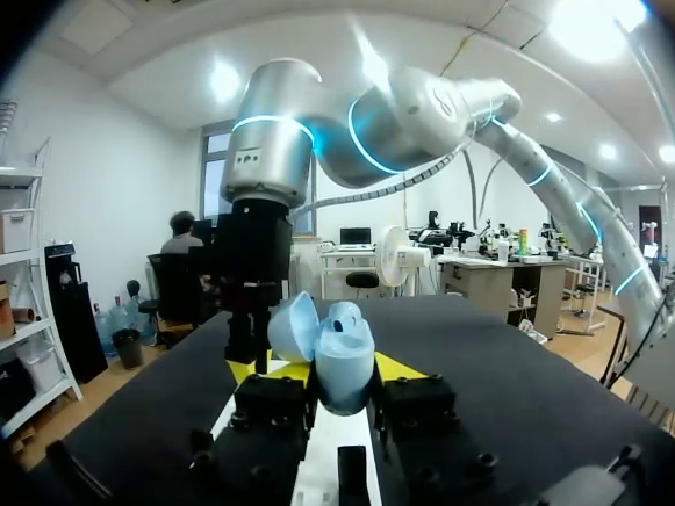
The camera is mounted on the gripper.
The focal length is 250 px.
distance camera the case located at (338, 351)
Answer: 3.8 inches
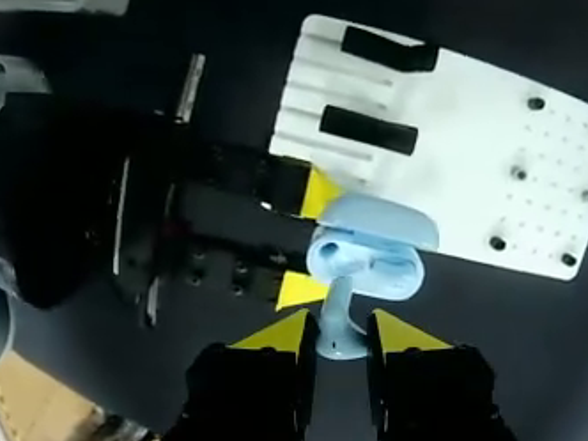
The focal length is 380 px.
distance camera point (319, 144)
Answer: 11.2 inches
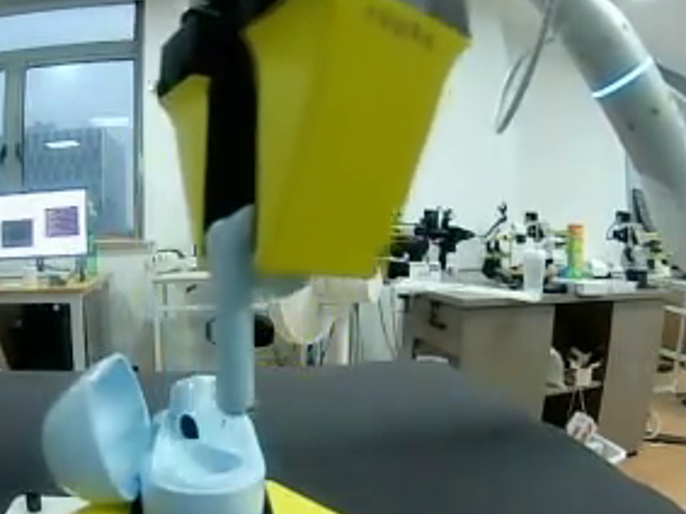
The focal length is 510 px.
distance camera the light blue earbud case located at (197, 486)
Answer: 3.6 inches
